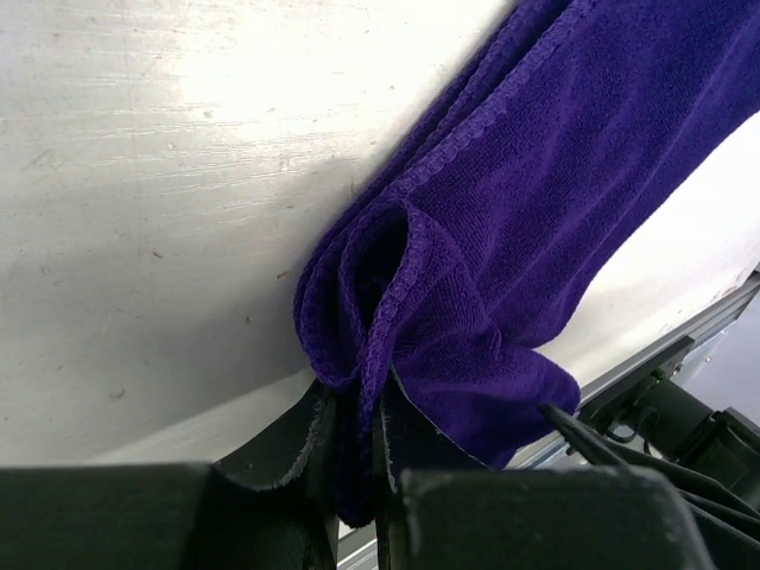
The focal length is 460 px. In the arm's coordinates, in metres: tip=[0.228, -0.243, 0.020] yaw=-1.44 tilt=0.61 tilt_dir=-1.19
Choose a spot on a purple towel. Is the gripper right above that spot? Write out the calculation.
Purple towel: pixel (584, 112)
Spot straight below the gripper: (342, 342)
Error right in the picture ≈ 0.084 m
Error up in the picture ≈ 0.065 m
Picture right, in the arm's axes = (cos(yaw), sin(yaw)) = (cos(-1.44), sin(-1.44)) = (0.130, -0.991)
Picture up, in the arm's axes = (-sin(yaw), cos(yaw)) = (0.991, 0.130)
Move = error right × picture right + error up × picture up = 0.084 × (0.130, -0.991) + 0.065 × (0.991, 0.130) = (0.075, -0.075) m
New position = tip + move = (0.228, -0.243) + (0.075, -0.075) = (0.303, -0.318) m
Length of the move = √(0.075² + (-0.075)²) = 0.106 m
Lined up (within 0.02 m)? 0.106 ≥ 0.02, so no
